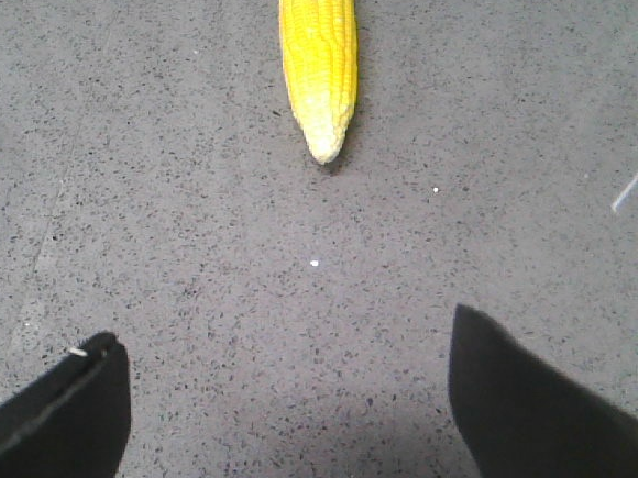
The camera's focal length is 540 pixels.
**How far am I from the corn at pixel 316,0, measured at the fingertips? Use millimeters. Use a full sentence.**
The corn at pixel 316,0 sits 283 millimeters from the gripper's fingertips.

